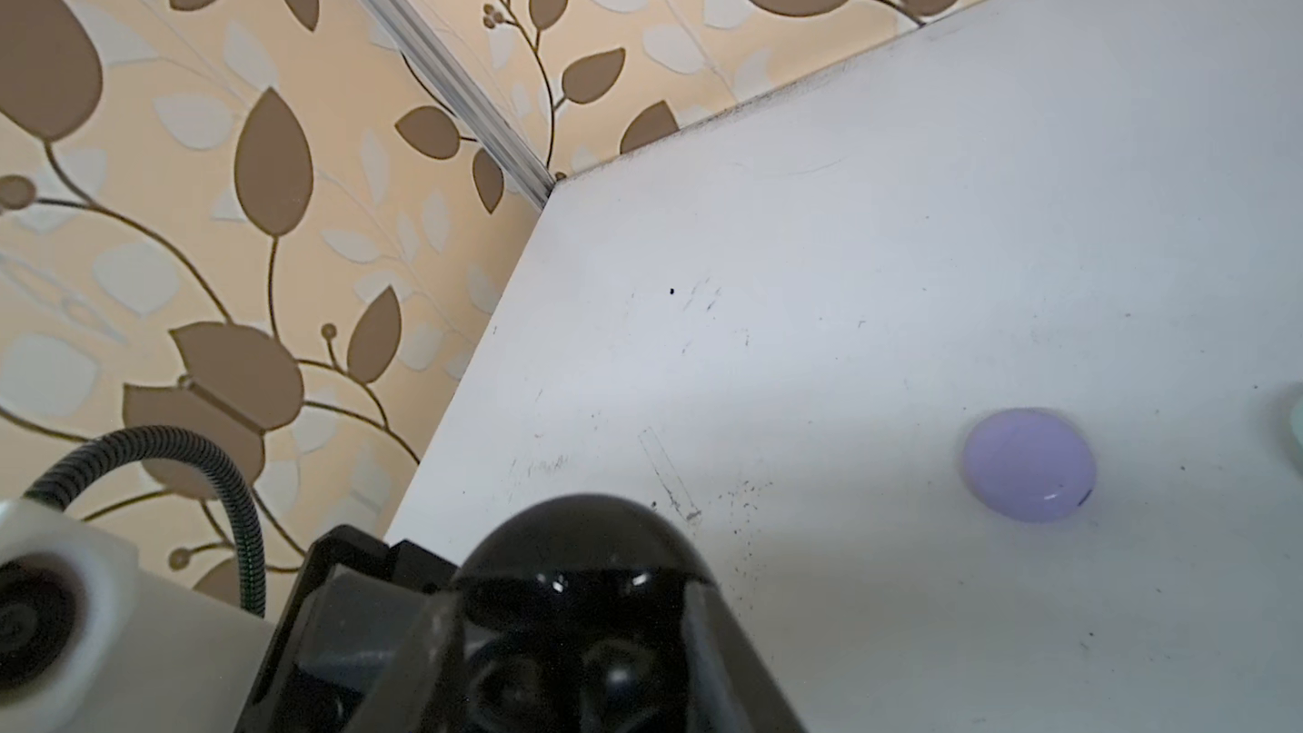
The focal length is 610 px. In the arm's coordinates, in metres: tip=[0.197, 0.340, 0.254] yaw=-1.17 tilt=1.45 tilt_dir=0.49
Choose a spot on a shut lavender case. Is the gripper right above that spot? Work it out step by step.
Shut lavender case: pixel (1029, 463)
Spot straight below the gripper: (600, 650)
Offset right in the picture: about 0.088 m
Offset up in the picture: about 0.140 m
Picture right, in the arm's axes = (cos(yaw), sin(yaw)) = (cos(-1.17), sin(-1.17)) = (0.390, -0.921)
Picture up, in the arm's axes = (-sin(yaw), cos(yaw)) = (0.921, 0.390)
Move = offset right * picture right + offset up * picture up = 0.088 * (0.390, -0.921) + 0.140 * (0.921, 0.390) = (0.163, -0.026) m
Goal = tip + move = (0.197, 0.340) + (0.163, -0.026) = (0.360, 0.314) m
Distance to move = sqrt(0.163^2 + (-0.026)^2) = 0.165 m
Lined up (within 0.02 m)? 0.165 >= 0.02, so no
